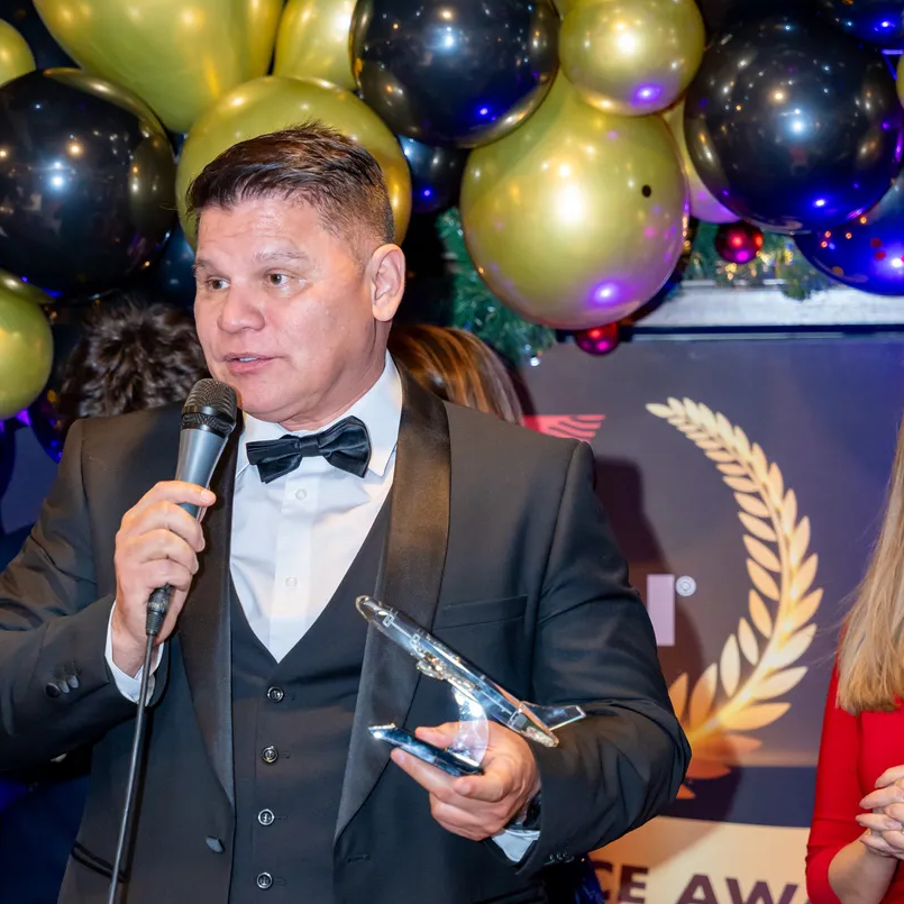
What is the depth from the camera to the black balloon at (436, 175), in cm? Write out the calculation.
Edges: (424, 142), (424, 215)
Actual span across the view ≈ 12.3 cm
Apparent span = 215 - 142 = 73 px
Focal length ≈ 1730 px
Depth = focal length × actual span / apparent span = 1730 × 12.3 / 73 = 291.5 cm
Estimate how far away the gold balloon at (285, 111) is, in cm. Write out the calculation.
Edges: (177, 166), (409, 168)
Actual span across the view ≈ 35.7 cm
Apparent span = √((409 - 177)² + (168 - 166)²) = 232 px
Depth = focal length × actual span / apparent span = 1730 × 35.7 / 232 = 266.2 cm
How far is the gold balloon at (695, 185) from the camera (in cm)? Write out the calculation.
Edges: (666, 110), (719, 224)
Actual span across the view ≈ 20.8 cm
Apparent span = √((719 - 666)² + (224 - 110)²) = 126 px
Depth = focal length × actual span / apparent span = 1730 × 20.8 / 126 = 285.6 cm
